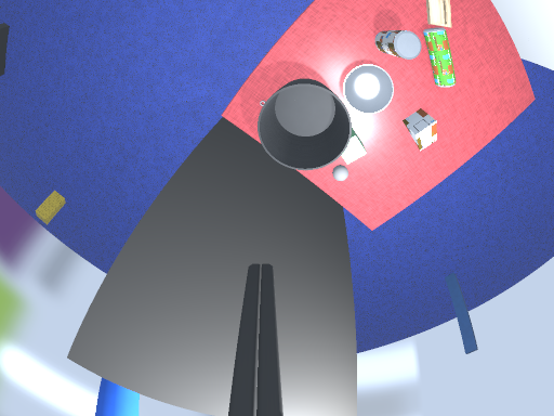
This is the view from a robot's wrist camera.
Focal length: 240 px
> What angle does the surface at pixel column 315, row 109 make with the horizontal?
approx. 0°
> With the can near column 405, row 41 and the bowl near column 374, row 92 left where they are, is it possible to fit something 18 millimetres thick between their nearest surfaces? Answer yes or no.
yes
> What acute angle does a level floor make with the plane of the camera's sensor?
approx. 41°
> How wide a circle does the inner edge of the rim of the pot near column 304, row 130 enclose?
approx. 168 millimetres
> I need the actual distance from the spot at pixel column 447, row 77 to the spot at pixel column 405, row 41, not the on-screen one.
approx. 176 millimetres
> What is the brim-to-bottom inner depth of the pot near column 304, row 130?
approx. 133 millimetres
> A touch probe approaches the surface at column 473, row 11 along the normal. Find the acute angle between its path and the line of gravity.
approx. 0°
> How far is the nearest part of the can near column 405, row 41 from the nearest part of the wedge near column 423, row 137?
approx. 157 millimetres
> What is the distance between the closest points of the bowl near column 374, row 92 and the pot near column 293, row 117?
approx. 18 millimetres
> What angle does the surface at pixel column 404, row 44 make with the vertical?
approx. 90°
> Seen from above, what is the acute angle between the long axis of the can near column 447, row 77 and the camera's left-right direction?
approx. 65°
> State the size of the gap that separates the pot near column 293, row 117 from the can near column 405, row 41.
approx. 136 millimetres
